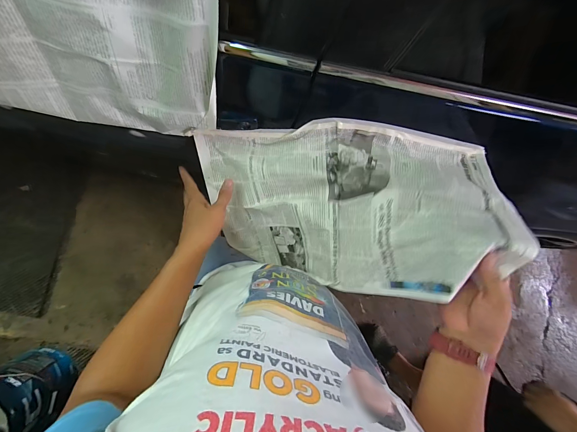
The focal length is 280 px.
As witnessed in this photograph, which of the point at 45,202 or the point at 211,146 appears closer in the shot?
the point at 211,146

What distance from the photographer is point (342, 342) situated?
1.158 feet

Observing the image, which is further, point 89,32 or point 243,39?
point 243,39

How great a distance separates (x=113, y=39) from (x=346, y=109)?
0.42 metres

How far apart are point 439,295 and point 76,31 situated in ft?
1.90

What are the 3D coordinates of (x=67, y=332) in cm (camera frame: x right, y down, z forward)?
(-103.2, 54.3, 130.5)

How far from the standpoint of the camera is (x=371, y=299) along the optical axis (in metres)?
1.48

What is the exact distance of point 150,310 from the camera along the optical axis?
0.41 metres

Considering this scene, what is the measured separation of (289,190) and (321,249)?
12.1 cm

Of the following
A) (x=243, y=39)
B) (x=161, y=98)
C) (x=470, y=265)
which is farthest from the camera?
(x=243, y=39)

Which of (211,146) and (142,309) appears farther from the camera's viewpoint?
(211,146)

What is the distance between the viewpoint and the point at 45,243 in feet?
4.71

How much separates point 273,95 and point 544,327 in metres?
2.00

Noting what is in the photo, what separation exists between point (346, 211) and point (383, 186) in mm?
69

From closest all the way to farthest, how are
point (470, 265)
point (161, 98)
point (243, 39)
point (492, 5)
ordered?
point (470, 265), point (161, 98), point (243, 39), point (492, 5)

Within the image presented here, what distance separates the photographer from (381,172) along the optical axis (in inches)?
17.54

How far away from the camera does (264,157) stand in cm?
50.3

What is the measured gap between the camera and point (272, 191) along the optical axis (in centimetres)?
51.7

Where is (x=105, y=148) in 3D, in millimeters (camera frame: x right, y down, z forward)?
(-893, -330, 1360)

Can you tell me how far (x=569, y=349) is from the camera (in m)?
1.61

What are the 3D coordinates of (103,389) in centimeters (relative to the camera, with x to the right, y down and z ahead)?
(-23.4, 22.0, 35.3)

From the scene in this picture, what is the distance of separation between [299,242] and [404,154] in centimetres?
23.9

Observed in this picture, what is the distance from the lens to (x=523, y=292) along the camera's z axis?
5.343 ft
